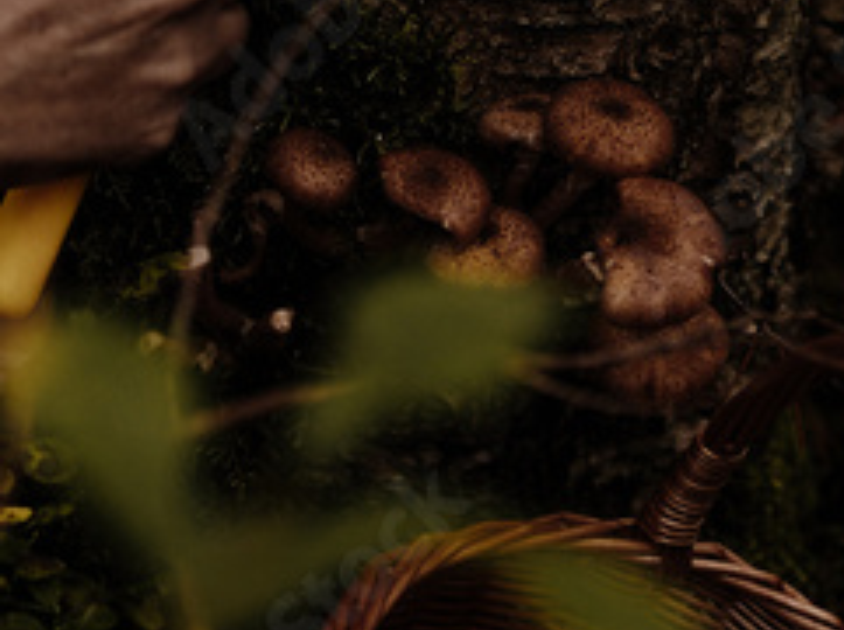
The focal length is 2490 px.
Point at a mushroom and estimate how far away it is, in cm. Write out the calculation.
Position in the image: (604, 138)
Opposite edges: (537, 211), (653, 99)
Span in the image = sqrt((653 - 537)**2 + (211 - 99)**2) = 161 px
Real span ~ 6.4 cm
Depth = focal length * real span / span in the image = 2490 * 6.4 / 161 = 99.0 cm
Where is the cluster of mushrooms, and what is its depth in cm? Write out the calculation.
Position in the image: (520, 225)
Opposite edges: (267, 183), (723, 260)
Span in the image = sqrt((723 - 267)**2 + (260 - 183)**2) = 462 px
Real span ~ 18.5 cm
Depth = focal length * real span / span in the image = 2490 * 18.5 / 462 = 99.7 cm
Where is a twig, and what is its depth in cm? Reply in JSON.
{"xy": [278, 82], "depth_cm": 101.9}
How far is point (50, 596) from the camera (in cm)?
99.0
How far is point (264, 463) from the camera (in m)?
1.103
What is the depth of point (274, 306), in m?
1.073
